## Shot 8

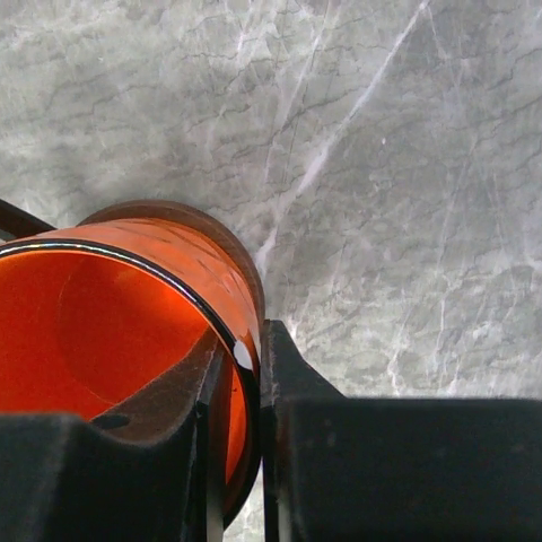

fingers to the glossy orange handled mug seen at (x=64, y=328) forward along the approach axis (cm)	1.5
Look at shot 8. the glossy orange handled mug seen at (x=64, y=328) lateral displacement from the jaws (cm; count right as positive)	-6.8
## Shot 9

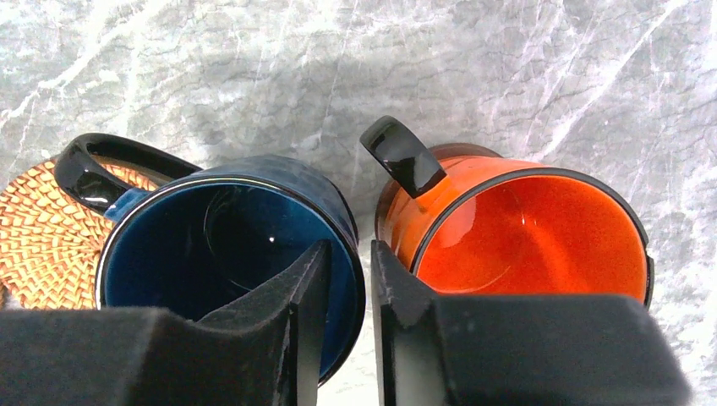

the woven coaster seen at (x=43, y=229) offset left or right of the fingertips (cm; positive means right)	-16.7
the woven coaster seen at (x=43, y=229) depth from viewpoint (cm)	19.5
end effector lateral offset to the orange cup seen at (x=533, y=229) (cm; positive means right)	9.3
